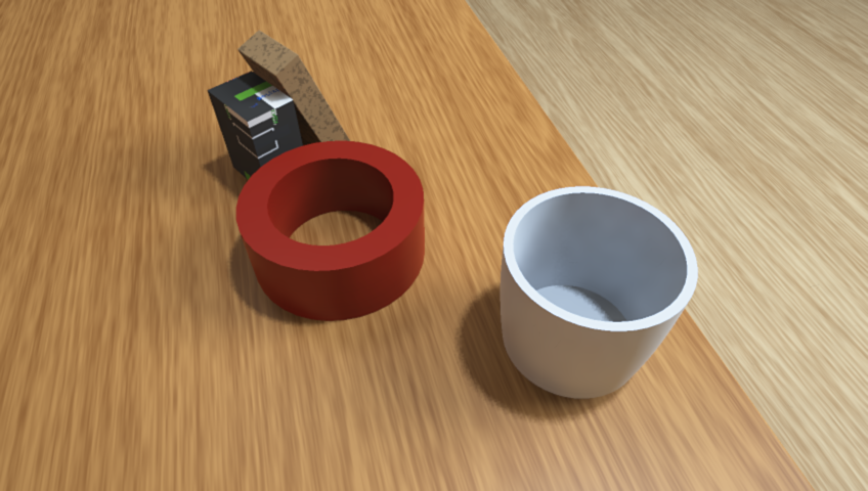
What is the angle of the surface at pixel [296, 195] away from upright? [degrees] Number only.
0
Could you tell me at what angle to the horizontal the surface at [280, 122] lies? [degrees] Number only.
90
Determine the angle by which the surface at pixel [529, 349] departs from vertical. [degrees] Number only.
5
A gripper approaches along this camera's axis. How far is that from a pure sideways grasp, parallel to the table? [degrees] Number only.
48
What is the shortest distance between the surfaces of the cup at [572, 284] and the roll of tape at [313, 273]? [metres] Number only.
0.056
